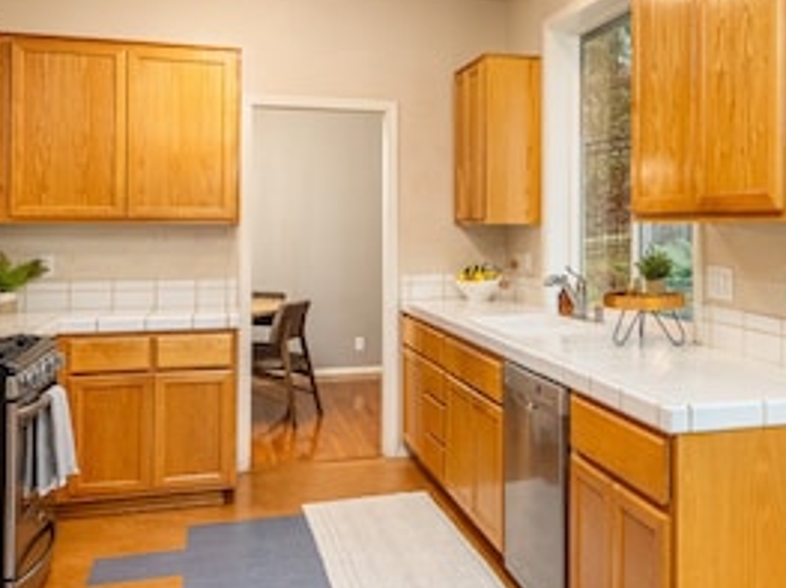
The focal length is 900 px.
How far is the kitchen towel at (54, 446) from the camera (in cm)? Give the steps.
Endpoints: (51, 385), (58, 490)
True size ≈ 36.7 cm
Size in the image = sqrt((58 - 51)^2 + (490 - 385)^2) = 105 px
Distance from the camera = focal length * true size / size in the image = 900 * 36.7 / 105 = 314.6 cm
